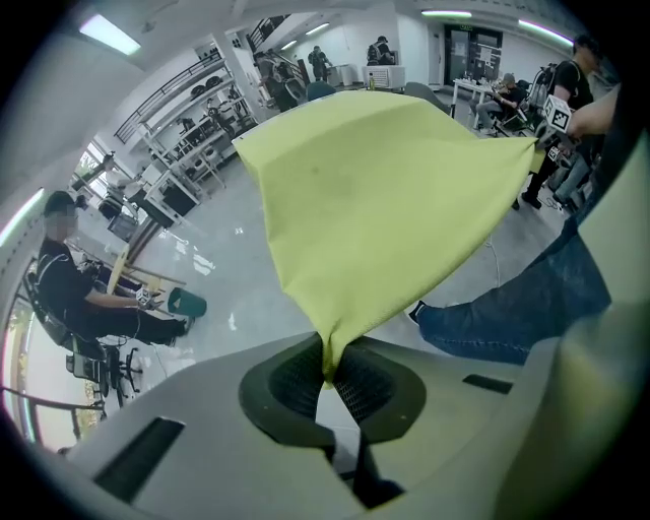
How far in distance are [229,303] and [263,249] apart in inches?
25.03

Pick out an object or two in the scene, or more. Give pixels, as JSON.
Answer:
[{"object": "tablecloth", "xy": [375, 203]}]

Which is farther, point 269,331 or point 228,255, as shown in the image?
point 228,255

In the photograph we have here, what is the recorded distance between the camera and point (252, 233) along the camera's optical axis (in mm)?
1652

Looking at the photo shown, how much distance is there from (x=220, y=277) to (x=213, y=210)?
1.37 metres

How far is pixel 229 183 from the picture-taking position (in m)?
2.42

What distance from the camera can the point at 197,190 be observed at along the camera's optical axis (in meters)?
2.72

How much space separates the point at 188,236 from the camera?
2057mm

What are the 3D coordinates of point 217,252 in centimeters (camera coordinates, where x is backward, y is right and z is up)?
(-167.0, -132.8, 6.7)

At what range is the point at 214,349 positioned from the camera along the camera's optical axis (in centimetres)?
114.7

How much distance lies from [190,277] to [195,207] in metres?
1.69

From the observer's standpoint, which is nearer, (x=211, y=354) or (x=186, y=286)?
(x=211, y=354)

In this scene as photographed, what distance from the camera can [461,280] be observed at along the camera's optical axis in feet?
3.02

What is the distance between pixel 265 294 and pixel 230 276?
0.52 m

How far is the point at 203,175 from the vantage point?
6.574ft

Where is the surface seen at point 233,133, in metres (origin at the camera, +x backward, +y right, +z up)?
(-2.349, -1.891, 2.531)

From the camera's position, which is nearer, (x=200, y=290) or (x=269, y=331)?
(x=269, y=331)

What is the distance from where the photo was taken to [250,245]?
62.05 inches
